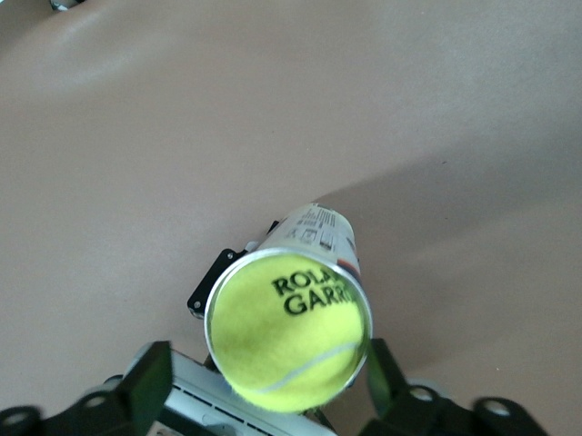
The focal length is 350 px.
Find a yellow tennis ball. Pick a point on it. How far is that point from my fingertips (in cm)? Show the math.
Where the fingertips would meet: at (269, 347), depth ~ 16.4 cm
Yellow tennis ball: at (285, 326), depth ~ 13.3 cm
Ahead = object depth - fingertip depth = 13.3 - 16.4 = -3.1 cm
Right of the fingertips ~ 0.8 cm
Down from the fingertips ~ -1.9 cm
Distance = sqrt(ahead**2 + right**2 + down**2) = sqrt((-3.1)**2 + 0.8**2 + (-1.9)**2) = 3.7 cm
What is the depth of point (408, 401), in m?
0.103
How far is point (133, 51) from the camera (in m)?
0.358
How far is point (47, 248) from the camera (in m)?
0.410
